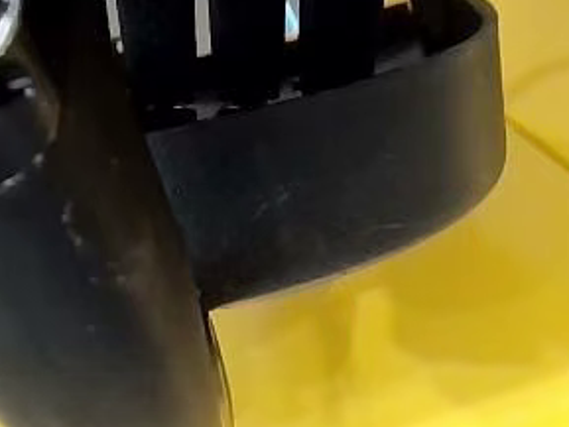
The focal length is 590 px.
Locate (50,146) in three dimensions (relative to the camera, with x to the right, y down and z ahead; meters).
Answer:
(-0.023, -0.007, 0.054)

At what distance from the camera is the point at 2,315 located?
5.8 centimetres

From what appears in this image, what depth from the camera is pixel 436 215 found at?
8.7 cm

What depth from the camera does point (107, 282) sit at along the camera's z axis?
2.46 inches

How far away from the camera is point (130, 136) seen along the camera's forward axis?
0.066 m

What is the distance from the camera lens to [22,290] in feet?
0.188

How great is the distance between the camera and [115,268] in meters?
0.063

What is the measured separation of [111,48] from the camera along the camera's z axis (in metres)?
0.066

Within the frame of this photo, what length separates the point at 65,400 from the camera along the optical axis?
0.219ft

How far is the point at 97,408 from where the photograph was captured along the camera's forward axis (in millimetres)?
68

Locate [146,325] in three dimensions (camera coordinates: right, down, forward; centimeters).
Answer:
(-1.6, 1.3, 6.8)

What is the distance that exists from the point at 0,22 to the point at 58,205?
0.71 inches

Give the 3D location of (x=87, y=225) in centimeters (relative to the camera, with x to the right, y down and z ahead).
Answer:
(-2.0, 0.1, 5.9)
